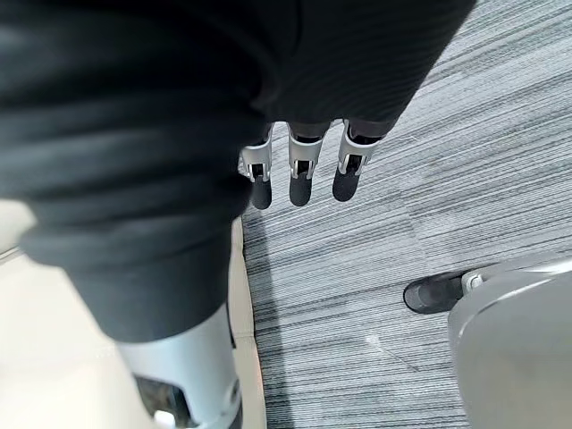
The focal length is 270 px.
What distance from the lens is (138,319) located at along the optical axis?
57mm

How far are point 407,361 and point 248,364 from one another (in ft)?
0.980

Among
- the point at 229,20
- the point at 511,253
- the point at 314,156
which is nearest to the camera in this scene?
the point at 229,20

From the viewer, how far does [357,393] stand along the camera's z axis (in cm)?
53.0

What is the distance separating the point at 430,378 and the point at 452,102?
1.793 feet

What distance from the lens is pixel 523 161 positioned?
1.616ft

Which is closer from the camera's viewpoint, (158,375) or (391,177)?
(158,375)

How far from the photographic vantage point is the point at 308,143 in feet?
0.475

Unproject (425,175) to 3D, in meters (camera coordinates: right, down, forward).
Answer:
(0.303, -0.101, 0.556)

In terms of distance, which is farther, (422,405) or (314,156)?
(422,405)

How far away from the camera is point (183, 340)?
6.1 centimetres

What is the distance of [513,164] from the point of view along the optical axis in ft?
1.635

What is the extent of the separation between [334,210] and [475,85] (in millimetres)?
380

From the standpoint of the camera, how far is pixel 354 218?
0.597 m

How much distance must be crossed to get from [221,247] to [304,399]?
0.622 metres

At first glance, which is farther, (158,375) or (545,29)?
(545,29)

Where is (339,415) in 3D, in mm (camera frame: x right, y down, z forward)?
(121, 377, 535)

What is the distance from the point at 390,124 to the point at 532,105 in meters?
0.616

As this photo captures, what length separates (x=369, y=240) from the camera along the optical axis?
574mm

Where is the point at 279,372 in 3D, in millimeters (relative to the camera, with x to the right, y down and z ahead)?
(2, 326, 598)

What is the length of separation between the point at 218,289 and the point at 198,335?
0.011 m

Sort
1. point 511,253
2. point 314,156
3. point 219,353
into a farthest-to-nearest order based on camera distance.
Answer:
point 511,253 > point 314,156 > point 219,353

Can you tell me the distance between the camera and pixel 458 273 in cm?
49.8
